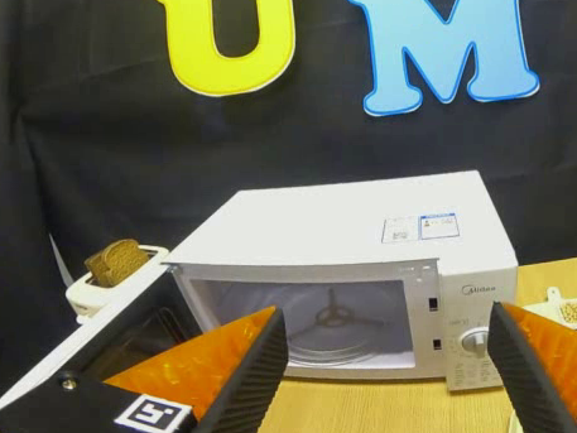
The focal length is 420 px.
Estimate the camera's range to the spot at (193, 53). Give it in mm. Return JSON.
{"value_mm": 802}

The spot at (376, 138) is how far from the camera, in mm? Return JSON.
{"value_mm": 803}

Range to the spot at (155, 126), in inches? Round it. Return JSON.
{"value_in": 33}

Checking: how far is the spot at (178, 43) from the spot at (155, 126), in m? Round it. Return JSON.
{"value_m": 0.21}

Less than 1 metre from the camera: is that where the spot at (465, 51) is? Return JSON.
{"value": true}

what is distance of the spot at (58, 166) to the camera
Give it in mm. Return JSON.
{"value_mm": 856}

